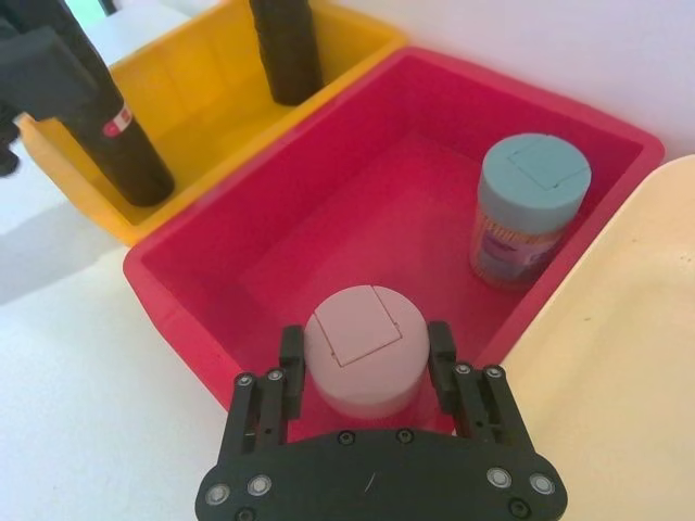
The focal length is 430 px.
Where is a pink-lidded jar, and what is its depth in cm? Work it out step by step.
Location: (364, 375)
Edge pixels: (367, 284), (367, 419)
Apparent size = 419 - 284 = 135 px
Real size ≈ 4.7 cm
Depth = focal length · real size / apparent size = 430 · 4.7 / 135 = 15.0 cm
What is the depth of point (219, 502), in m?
0.093
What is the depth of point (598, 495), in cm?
20.1
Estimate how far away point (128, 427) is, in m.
0.253
